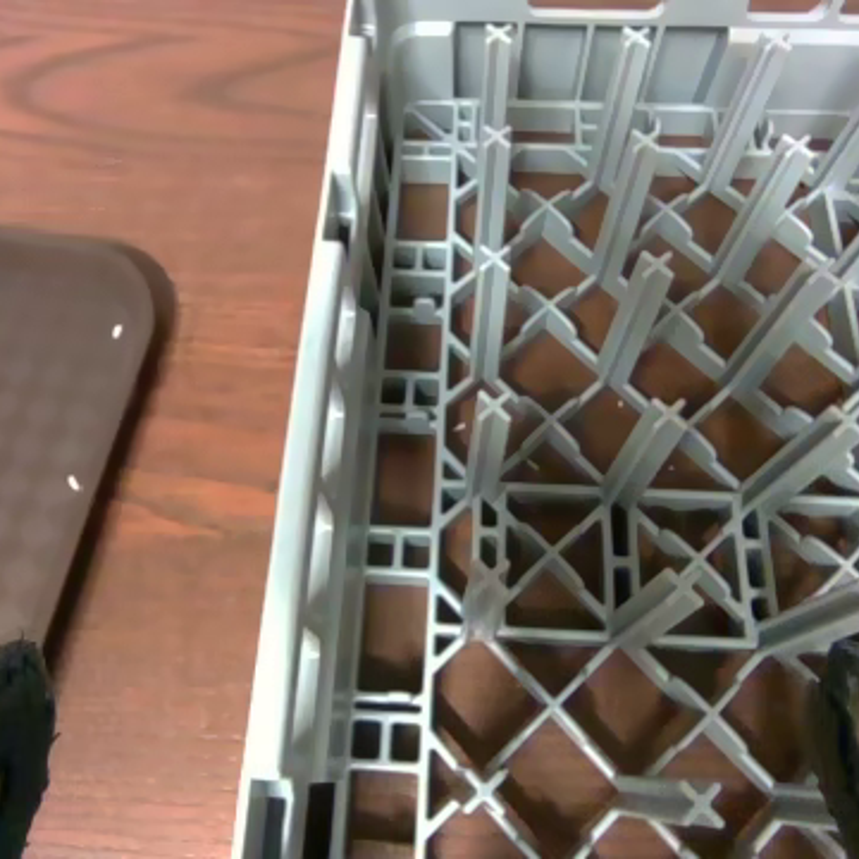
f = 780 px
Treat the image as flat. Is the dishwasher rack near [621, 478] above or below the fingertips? above
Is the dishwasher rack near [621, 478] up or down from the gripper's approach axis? down
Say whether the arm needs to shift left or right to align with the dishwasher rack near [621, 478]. right
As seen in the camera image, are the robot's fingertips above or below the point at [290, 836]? above
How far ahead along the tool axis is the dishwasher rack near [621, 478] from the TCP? around 173 mm
